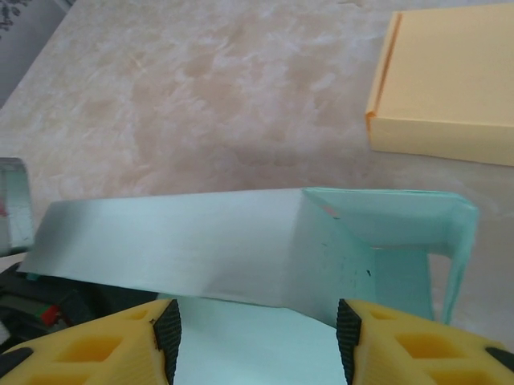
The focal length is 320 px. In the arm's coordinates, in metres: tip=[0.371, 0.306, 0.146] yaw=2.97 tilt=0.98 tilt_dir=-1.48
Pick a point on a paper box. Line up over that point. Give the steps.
Paper box: at (240, 241)
Where the gripper would land: (259, 315)
Error right in the image ≈ -0.005 m
Error up in the image ≈ 0.022 m
Image right, in the arm's axes = (cos(yaw), sin(yaw)) = (cos(2.97), sin(2.97)) = (-0.985, 0.171)
Image up, in the arm's axes = (-sin(yaw), cos(yaw)) = (-0.171, -0.985)
Move = error right × image right + error up × image up = -0.005 × (-0.985, 0.171) + 0.022 × (-0.171, -0.985) = (0.001, -0.023) m
Goal = tip + move = (0.371, 0.306) + (0.001, -0.023) = (0.372, 0.283) m
Distance to move = √(0.001² + (-0.023)²) = 0.023 m
Lined up before the move (within 0.02 m)? 0.023 ≥ 0.02, so no
